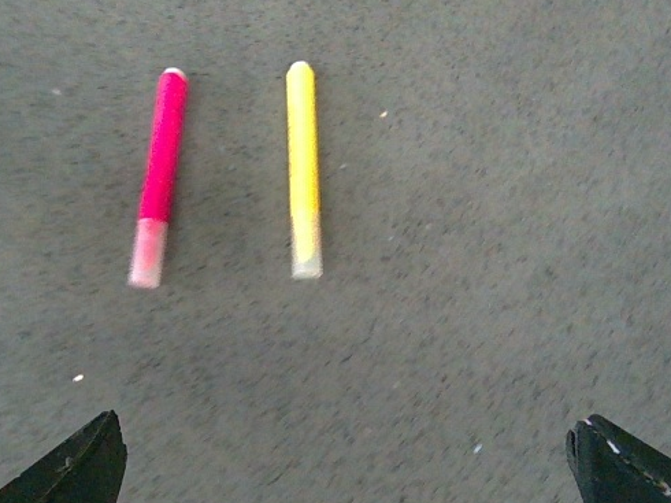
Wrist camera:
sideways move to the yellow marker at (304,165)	2 millimeters left
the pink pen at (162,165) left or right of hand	left
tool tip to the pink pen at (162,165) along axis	227 millimeters
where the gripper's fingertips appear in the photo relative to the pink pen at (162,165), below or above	below
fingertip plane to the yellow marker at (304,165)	230 millimeters
